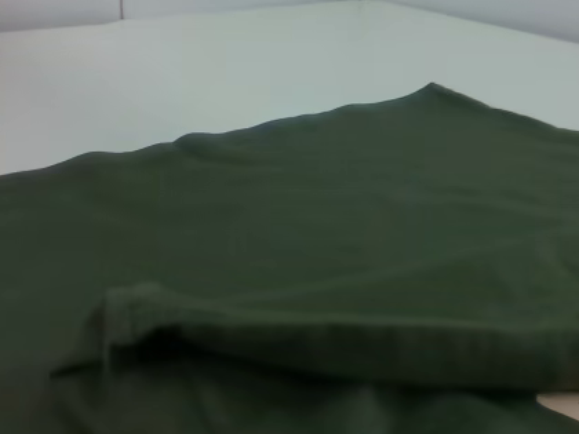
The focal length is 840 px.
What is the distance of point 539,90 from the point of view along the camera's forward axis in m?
0.774

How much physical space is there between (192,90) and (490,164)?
27.9 cm

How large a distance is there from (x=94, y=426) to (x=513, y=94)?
566 millimetres

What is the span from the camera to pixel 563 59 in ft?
2.955

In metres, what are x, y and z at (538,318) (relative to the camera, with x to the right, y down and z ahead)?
(0.105, 0.043, 0.359)

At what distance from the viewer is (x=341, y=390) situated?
314 millimetres

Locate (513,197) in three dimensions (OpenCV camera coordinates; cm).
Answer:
(13.3, -1.1, 50.8)

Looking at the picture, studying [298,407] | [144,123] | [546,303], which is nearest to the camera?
[298,407]

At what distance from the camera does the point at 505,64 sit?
867 mm

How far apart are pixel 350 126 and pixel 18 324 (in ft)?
1.146

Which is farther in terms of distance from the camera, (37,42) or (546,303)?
(37,42)

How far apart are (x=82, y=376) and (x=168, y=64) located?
53.5cm

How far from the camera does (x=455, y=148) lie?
1.964 feet

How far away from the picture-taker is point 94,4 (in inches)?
37.86

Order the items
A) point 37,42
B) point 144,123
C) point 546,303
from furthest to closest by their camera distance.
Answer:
point 37,42
point 144,123
point 546,303

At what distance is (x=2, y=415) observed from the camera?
0.960 feet

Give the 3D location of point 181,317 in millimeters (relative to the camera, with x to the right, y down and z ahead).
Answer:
(-44, 41, 338)

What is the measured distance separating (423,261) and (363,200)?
0.084 meters

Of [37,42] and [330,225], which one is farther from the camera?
[37,42]

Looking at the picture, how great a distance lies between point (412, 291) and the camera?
0.394 meters

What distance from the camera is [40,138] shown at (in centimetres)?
58.6

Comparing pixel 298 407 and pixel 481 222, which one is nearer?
pixel 298 407

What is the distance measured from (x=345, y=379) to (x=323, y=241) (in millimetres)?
130
